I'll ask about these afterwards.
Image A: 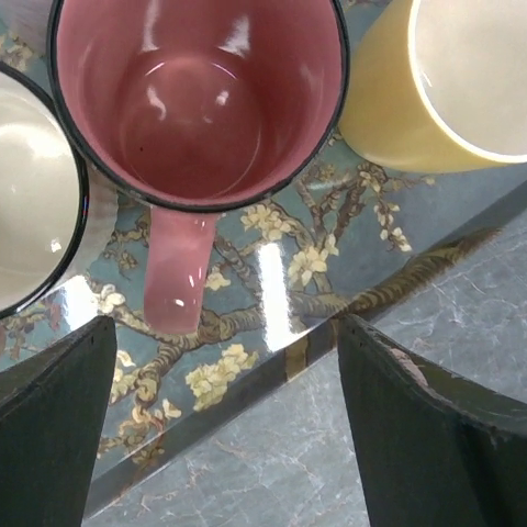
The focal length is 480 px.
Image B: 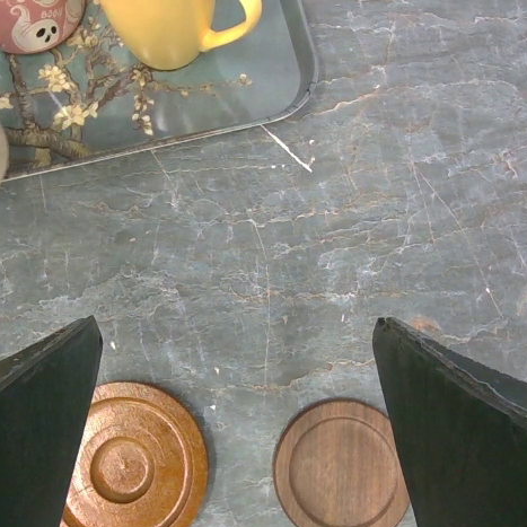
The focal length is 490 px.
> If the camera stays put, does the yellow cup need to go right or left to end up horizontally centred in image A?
left
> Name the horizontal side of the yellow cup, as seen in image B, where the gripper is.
right
